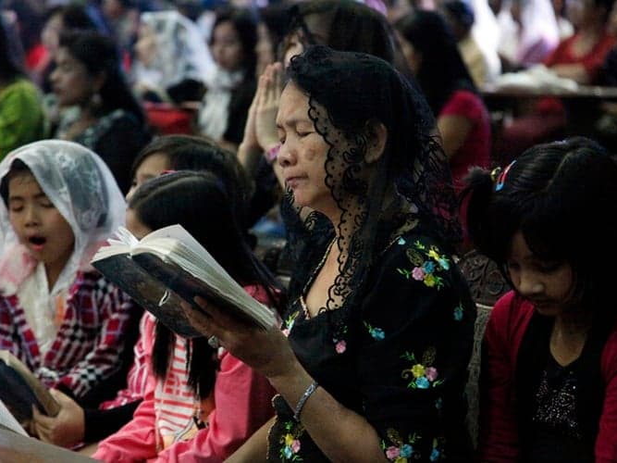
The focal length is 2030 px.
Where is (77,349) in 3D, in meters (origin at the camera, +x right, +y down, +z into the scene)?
(-0.58, 0.30, 5.13)

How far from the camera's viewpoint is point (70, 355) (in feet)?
16.8

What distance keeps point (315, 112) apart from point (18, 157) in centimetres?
212

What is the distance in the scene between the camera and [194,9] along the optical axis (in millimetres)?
19440

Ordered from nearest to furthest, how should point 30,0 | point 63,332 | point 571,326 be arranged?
point 571,326, point 63,332, point 30,0

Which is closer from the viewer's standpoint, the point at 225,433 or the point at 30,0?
the point at 225,433

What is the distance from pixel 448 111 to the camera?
6.35m

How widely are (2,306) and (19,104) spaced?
301cm

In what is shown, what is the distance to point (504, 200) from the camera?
3.29 metres

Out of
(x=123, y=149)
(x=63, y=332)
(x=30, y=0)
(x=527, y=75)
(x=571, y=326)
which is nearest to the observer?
(x=571, y=326)

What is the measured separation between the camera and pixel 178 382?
4.34 m

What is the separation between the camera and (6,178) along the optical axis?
208 inches

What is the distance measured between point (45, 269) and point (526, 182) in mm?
2287

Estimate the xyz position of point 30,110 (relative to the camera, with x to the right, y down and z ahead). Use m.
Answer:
(-1.13, -0.49, 8.30)

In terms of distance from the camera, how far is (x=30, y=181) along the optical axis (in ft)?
17.1

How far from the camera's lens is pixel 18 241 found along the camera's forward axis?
17.4ft

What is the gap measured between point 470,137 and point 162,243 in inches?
139

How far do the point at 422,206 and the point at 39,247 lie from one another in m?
2.11

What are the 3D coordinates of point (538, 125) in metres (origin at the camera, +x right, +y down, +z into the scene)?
(1.09, -0.50, 9.62)

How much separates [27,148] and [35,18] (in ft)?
37.6

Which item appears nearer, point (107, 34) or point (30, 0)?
point (107, 34)

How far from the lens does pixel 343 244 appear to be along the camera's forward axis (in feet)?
10.9

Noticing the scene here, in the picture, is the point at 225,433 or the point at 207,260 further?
the point at 225,433
